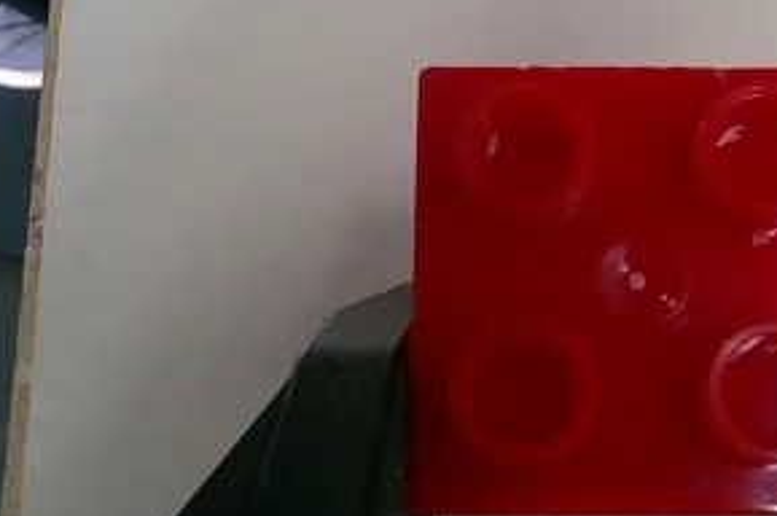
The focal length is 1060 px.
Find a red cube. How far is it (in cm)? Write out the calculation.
Pixel: (635, 294)
Edge pixels: (643, 68), (643, 514)
Size in pixels = 514 − 68 = 446 px
Actual size ≈ 3.2 cm
Depth = focal length × actual size ÷ size in pixels = 1060 × 3.2 ÷ 446 = 7.6 cm
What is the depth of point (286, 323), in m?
0.107
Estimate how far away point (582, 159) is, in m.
0.076
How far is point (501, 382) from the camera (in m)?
0.074
